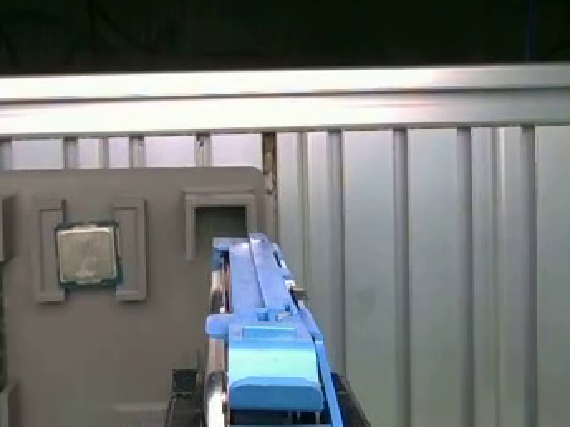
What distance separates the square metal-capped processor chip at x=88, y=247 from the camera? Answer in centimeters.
37.4 centimeters
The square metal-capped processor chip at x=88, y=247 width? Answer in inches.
1.3 inches
